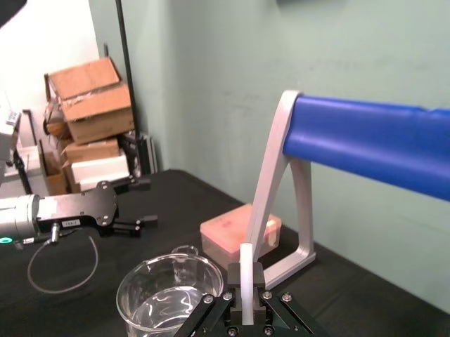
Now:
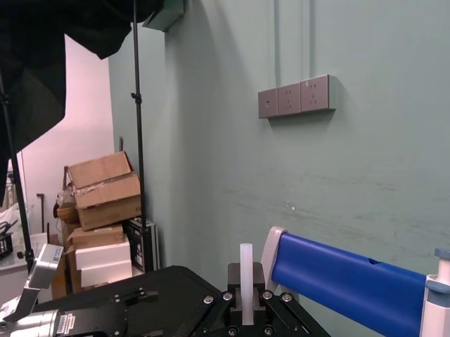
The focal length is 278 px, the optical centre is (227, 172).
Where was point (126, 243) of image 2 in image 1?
[123, 157]
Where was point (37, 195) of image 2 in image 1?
[23, 111]
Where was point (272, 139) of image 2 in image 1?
[279, 21]
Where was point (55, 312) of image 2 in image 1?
[31, 196]
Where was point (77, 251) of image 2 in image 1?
[73, 165]
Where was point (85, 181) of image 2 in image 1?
[70, 91]
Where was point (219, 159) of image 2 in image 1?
[216, 55]
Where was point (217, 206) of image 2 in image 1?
[215, 110]
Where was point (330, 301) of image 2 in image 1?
[357, 166]
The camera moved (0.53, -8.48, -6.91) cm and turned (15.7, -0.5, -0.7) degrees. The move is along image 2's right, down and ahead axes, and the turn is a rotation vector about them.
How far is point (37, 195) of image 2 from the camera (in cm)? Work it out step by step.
Same point in image 1: (23, 111)
Lens distortion: small
Without the rotation = (23, 111) rotated by (-15.7, 0.5, 0.7) degrees = (32, 186)
Shift in y = 186 - 195 = -9 px, too small to triangulate
Depth ~ 222.8 cm
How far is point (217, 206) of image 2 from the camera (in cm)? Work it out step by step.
Same point in image 1: (215, 110)
Lens distortion: small
Without the rotation = (215, 110) rotated by (-15.7, 0.5, 0.7) degrees = (218, 187)
Shift in y = 187 - 206 = -19 px
Pixels from centre = 187 - 172 = 15 px
Depth = (focal length * move down - pixels from centre * move ahead) / shift = (278 * (-8.48) - 15 * (-6.91)) / (-19) = (-2357.44 - (-103.65)) / (-19) = -2253.79 / (-19) = 118.6 cm
